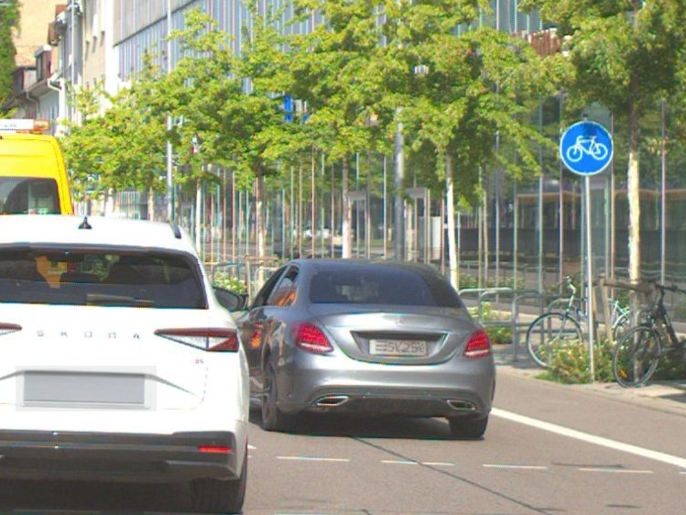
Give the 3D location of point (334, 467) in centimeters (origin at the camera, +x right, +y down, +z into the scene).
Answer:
(-6, 145, 2179)

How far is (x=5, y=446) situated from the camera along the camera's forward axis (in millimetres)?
15597

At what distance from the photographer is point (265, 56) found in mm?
67280

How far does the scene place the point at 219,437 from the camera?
15.7 metres

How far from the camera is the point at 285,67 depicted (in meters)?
65.9

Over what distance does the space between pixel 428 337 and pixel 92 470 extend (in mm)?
8639

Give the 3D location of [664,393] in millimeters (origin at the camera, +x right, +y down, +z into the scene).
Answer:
(3451, 1457, 34030)

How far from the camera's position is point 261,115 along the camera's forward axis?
65.2 meters

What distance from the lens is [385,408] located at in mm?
24017

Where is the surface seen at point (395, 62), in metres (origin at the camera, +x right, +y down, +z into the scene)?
(0.76, -2.84, 46.29)

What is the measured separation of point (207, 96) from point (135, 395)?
5936 cm

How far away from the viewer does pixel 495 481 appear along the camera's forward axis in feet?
68.9

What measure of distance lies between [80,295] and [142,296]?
323 millimetres

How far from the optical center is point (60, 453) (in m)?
15.6

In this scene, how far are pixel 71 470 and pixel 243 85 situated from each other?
49907mm

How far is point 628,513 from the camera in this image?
61.7 feet

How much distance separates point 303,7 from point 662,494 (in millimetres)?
45472
